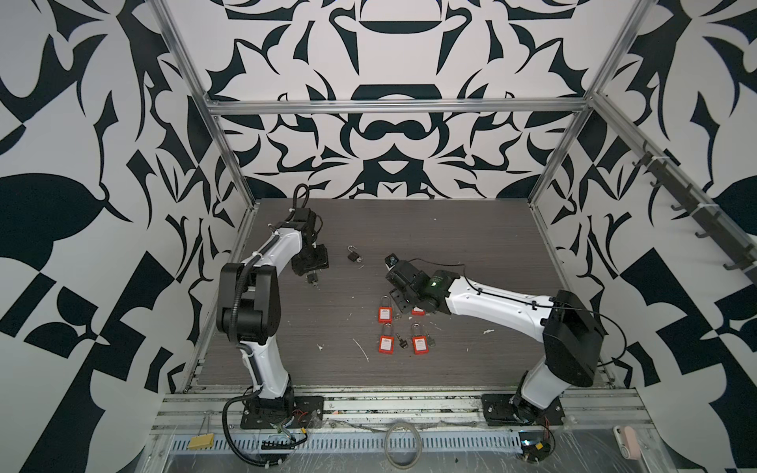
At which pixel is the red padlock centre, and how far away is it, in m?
(421, 345), 0.847 m
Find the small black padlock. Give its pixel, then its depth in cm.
(353, 256), 106.5 cm
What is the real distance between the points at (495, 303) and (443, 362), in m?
0.395
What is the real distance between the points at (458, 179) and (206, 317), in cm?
104.7
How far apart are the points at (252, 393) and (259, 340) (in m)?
0.182
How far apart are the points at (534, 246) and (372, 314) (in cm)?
66.7
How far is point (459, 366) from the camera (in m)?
0.832
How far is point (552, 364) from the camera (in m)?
0.478
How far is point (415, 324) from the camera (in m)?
0.900
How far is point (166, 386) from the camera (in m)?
0.793
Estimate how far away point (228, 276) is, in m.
0.517
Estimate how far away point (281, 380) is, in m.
0.644
